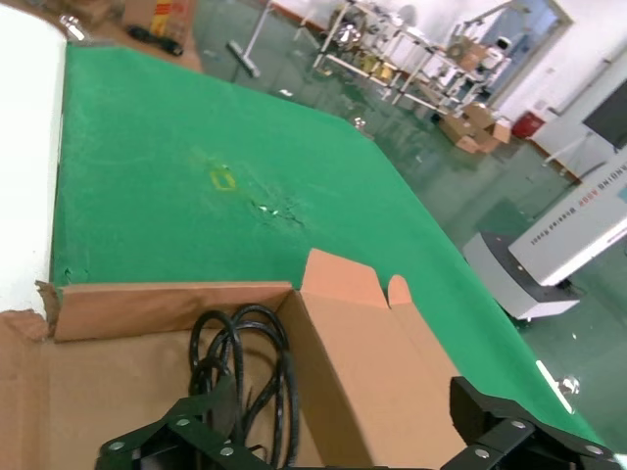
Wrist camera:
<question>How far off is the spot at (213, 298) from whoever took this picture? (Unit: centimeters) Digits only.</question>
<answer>29.7</answer>
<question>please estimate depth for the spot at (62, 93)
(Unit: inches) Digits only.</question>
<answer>18.0</answer>
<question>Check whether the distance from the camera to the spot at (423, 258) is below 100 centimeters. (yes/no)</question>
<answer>Yes</answer>
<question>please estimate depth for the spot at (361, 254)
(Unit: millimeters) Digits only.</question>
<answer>528</answer>
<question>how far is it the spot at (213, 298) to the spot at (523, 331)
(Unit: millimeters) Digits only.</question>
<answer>2441</answer>
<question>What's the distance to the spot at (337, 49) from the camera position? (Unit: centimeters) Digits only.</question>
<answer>472.5</answer>
